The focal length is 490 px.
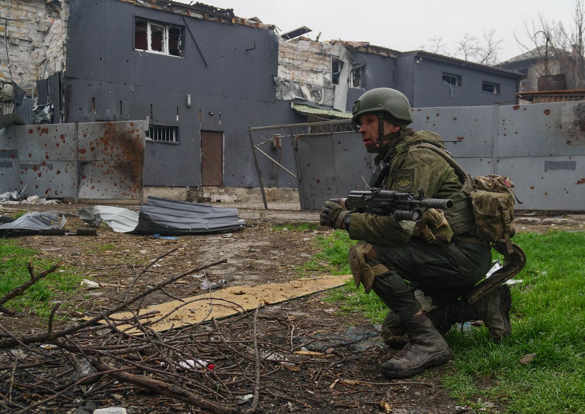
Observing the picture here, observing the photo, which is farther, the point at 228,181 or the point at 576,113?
the point at 228,181

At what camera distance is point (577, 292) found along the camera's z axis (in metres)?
3.73

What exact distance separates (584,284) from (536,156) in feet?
20.5

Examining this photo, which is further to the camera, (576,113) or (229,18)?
(229,18)

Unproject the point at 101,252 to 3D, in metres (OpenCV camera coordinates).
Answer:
(-2.52, 0.60, 6.47)

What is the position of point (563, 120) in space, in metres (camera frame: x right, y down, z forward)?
(5.13, -1.64, 9.28)

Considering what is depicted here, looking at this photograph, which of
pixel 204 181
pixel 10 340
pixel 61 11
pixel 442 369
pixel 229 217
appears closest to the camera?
pixel 10 340

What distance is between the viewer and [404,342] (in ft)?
9.98

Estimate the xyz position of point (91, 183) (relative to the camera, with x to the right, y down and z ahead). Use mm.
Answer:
(-5010, -587, 12180)

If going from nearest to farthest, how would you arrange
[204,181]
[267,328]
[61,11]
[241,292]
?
[267,328]
[241,292]
[61,11]
[204,181]

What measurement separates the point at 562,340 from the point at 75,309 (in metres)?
3.40

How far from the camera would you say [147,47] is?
685 inches

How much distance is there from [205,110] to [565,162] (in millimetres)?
12572

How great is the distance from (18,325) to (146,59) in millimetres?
15085

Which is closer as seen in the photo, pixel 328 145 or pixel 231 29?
pixel 328 145

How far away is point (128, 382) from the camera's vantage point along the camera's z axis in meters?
2.10

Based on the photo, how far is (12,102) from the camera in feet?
51.4

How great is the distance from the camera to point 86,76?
15.8m

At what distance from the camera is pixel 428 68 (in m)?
23.5

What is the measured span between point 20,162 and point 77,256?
909cm

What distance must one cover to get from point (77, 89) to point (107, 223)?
8.81 meters

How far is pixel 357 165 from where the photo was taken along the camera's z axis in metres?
9.88

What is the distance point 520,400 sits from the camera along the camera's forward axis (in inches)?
88.2
